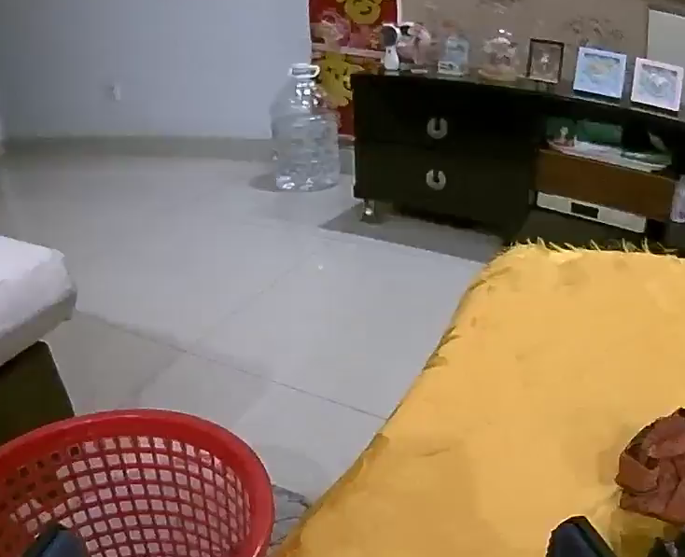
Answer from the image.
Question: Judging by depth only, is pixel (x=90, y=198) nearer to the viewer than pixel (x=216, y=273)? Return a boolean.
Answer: false

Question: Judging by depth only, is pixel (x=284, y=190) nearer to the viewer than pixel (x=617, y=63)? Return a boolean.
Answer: false

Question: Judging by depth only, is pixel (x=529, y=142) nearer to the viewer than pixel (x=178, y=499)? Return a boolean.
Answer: false

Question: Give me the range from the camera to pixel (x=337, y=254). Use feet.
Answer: 4.9 ft

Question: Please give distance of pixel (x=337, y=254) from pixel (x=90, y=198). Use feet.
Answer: 3.9 ft

